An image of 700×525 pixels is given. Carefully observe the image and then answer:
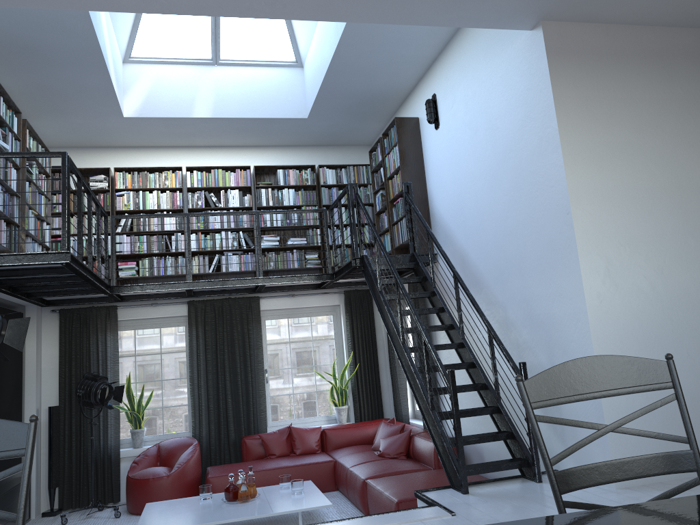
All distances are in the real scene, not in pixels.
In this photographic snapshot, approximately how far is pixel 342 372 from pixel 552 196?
4429 mm

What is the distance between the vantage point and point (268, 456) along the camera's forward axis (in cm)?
730

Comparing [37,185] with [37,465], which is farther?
[37,465]

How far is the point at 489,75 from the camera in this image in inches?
210

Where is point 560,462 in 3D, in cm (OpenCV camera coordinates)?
(157, 167, 450)

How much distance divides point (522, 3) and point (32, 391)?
6.70 m

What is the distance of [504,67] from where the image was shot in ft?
16.6

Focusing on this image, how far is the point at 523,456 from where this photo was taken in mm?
4461

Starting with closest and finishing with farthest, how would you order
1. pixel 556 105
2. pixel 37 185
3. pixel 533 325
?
pixel 556 105 < pixel 533 325 < pixel 37 185

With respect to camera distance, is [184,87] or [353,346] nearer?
[184,87]

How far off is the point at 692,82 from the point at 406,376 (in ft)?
10.8

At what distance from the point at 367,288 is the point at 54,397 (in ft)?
13.9

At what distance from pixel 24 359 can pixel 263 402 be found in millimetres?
2902

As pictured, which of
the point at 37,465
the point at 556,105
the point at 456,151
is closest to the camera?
the point at 556,105

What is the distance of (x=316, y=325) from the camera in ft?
27.8

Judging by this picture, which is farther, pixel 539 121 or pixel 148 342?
pixel 148 342

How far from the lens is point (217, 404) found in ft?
25.4

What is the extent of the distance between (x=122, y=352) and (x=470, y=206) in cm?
490

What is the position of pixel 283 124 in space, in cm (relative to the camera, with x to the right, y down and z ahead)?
(-87, -148, 792)

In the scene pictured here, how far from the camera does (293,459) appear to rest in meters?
7.07

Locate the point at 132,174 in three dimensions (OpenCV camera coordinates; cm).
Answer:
(-285, -83, 794)

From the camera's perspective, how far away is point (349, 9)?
4136 millimetres

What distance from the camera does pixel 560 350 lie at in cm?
445
